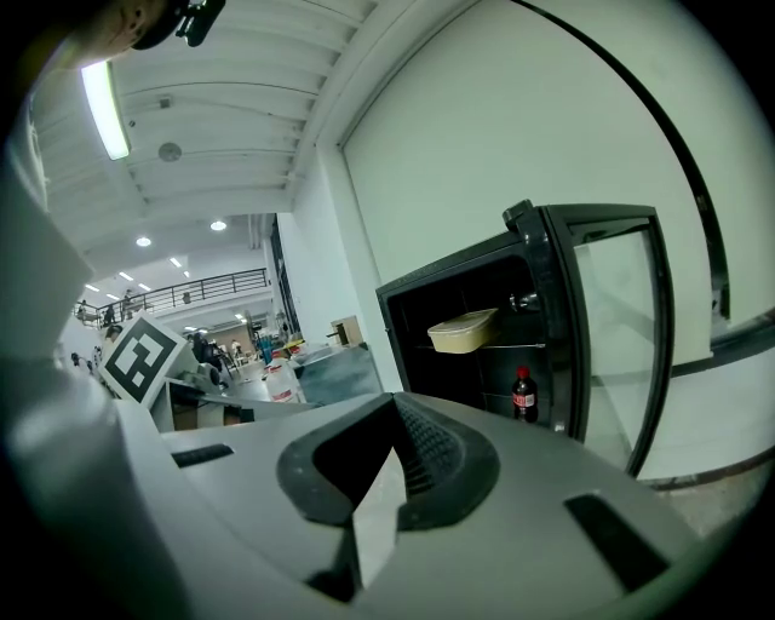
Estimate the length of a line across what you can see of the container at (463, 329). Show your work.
Physical size ≈ 13.8 cm
Edge pixels: (433, 346), (498, 321)
Apparent size = √((498 − 433)² + (346 − 321)²) = 70 px
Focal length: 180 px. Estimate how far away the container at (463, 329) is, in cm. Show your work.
Distance from the camera = focal length × physical size ÷ apparent size = 180 × 13.8 ÷ 70 = 35.5 cm
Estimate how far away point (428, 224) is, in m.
0.943
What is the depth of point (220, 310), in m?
4.611
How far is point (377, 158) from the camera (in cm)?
109.7
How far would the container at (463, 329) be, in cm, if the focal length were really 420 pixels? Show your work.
Distance from the camera = focal length × physical size ÷ apparent size = 420 × 13.8 ÷ 70 = 82.8 cm
